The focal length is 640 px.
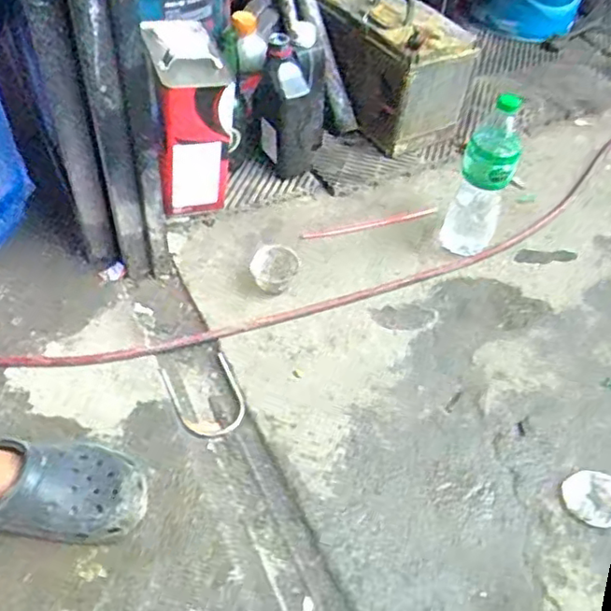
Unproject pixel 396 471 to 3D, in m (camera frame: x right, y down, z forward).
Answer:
(0.112, 0.204, 0.786)

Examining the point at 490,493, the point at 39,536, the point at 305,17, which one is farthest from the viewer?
the point at 305,17

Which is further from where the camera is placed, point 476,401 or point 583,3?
point 583,3

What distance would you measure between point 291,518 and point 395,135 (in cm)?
69.7

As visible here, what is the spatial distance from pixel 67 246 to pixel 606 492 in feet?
2.733

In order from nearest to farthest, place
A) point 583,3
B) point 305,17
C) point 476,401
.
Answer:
1. point 476,401
2. point 305,17
3. point 583,3

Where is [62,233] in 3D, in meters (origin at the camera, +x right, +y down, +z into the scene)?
(-0.386, -0.115, 1.016)

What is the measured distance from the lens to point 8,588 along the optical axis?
68.3cm

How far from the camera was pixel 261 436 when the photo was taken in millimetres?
818

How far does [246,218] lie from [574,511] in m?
0.661

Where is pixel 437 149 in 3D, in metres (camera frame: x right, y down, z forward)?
(0.242, -0.286, 1.170)

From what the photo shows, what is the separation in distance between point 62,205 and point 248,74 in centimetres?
39.8

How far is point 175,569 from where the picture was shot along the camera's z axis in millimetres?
701

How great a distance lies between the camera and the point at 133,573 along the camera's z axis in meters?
0.696

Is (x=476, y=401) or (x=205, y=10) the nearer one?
(x=476, y=401)

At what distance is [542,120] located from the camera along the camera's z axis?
4.069 ft

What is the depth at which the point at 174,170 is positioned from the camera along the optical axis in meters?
0.983

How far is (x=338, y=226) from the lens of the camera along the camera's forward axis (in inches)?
42.65

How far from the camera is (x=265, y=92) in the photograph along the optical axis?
102.1 centimetres

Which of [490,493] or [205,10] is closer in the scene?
[490,493]

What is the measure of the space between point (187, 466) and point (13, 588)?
0.222m

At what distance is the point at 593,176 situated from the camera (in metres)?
1.153

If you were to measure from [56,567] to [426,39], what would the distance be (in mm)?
905
